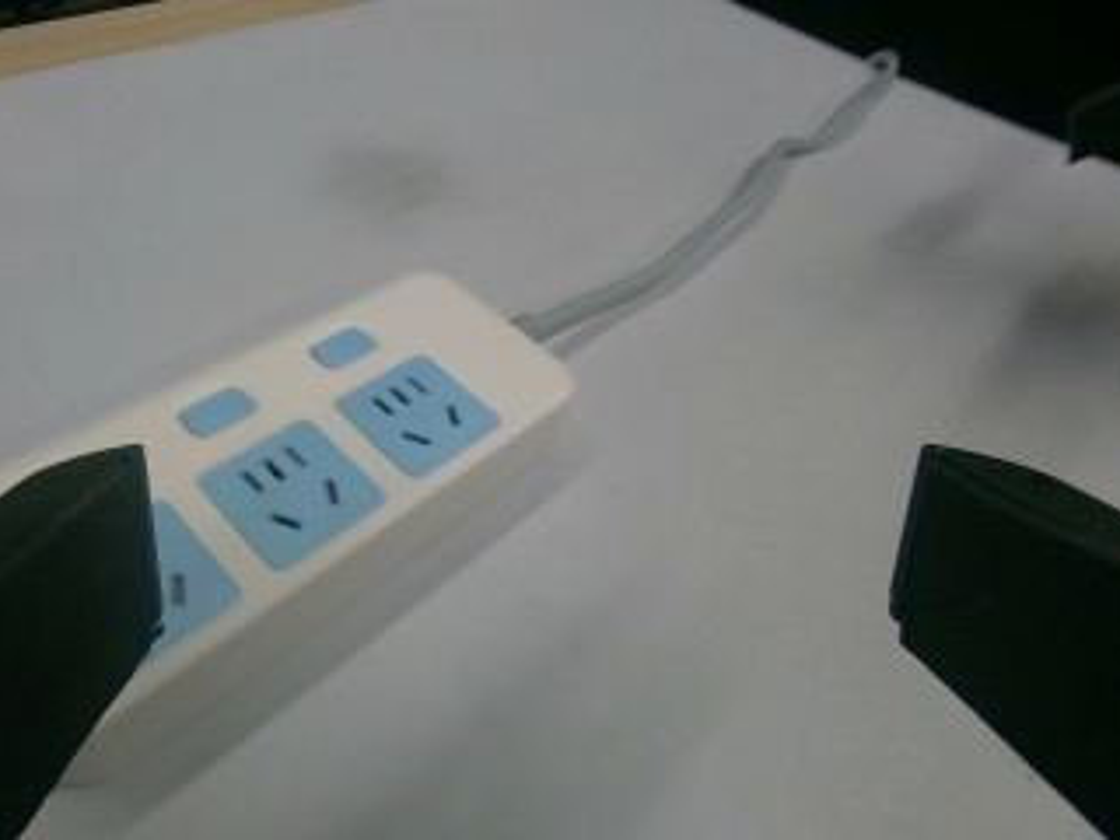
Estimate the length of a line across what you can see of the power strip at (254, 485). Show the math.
Real size ≈ 7.2 cm
Edges: (182, 383), (338, 603)
Size in the image = sqrt((338 - 182)^2 + (603 - 383)^2) = 270 px
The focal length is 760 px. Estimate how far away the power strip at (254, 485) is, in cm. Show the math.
Depth = focal length * real size / size in the image = 760 * 7.2 / 270 = 20.3 cm
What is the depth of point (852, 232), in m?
0.362
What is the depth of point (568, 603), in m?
0.204
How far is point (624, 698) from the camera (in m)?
0.188
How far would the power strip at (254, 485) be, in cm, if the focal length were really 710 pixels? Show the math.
Depth = focal length * real size / size in the image = 710 * 7.2 / 270 = 18.9 cm
